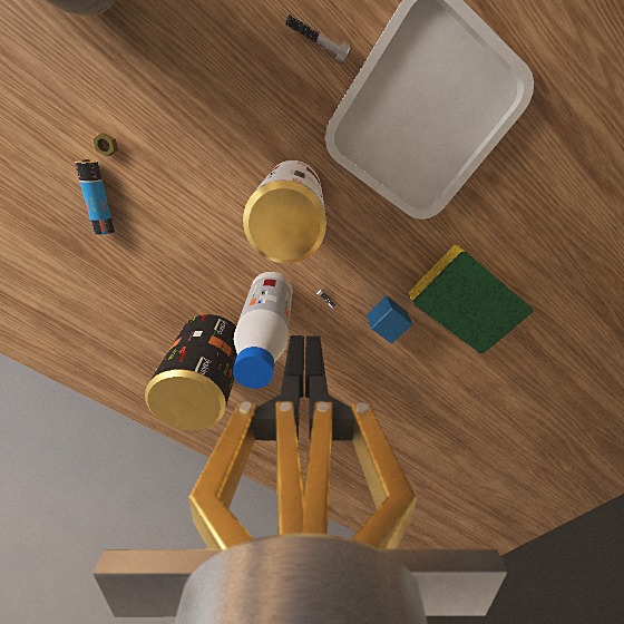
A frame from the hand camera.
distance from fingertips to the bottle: 4.0in
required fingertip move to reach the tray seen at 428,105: right by 4.2in, up by 4.7in, forward by 7.6in
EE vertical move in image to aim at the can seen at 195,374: down
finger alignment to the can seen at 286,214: left by 0.4in, up by 2.2in
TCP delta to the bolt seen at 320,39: right by 0.5in, up by 6.5in, forward by 7.3in
